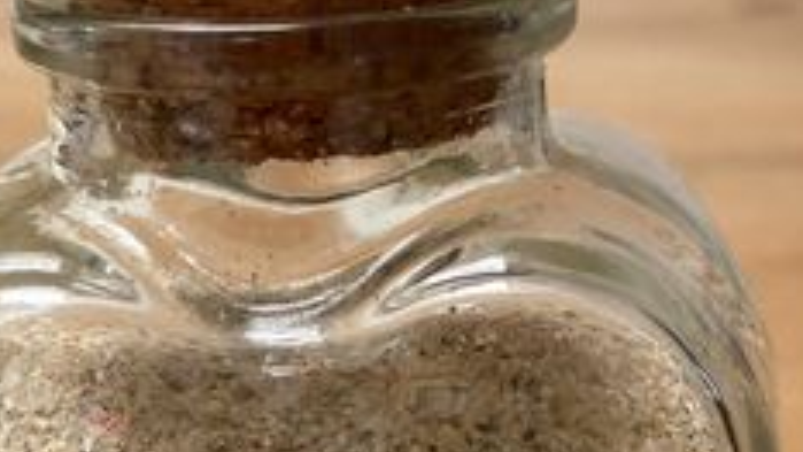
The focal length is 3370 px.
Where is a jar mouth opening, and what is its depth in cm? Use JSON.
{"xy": [291, 36], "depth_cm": 24.7}
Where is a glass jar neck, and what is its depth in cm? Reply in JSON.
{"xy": [298, 87], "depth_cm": 25.0}
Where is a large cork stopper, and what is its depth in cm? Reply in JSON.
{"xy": [294, 8], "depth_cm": 24.8}
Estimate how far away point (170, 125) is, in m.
0.257
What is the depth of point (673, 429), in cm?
26.0
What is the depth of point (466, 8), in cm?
25.0
